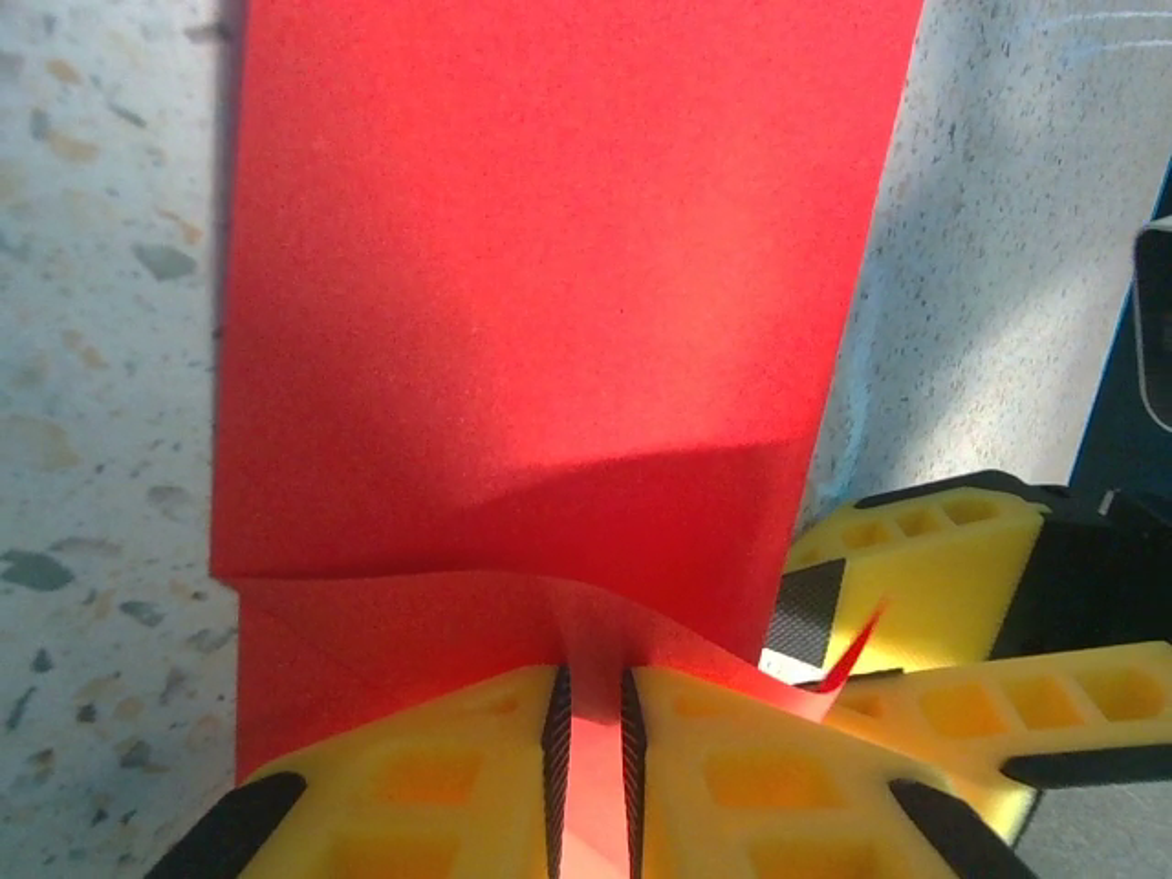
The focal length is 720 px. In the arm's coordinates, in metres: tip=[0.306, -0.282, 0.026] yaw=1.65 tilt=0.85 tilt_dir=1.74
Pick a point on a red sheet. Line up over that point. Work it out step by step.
Red sheet: at (546, 238)
Going straight down, the gripper lands at: (577, 688)
Offset right in the image ≈ 0.006 m (measured parallel to the ground, though from here the point appears left of the landing spot)
Offset up in the image ≈ 0.057 m
Image right, in the arm's axes = (cos(yaw), sin(yaw)) = (cos(1.65), sin(1.65)) = (-0.079, 0.997)
Image up, in the arm's axes = (-sin(yaw), cos(yaw)) = (-0.997, -0.079)
Move = offset right · image right + offset up · image up = 0.006 · (-0.079, 0.997) + 0.057 · (-0.997, -0.079) = (-0.057, 0.001) m
New position = tip + move = (0.306, -0.282) + (-0.057, 0.001) = (0.249, -0.281) m
Length of the move = √((-0.057)² + 0.001²) = 0.057 m
Already lined up (within 0.02 m)? 0.057 ≥ 0.02, so no
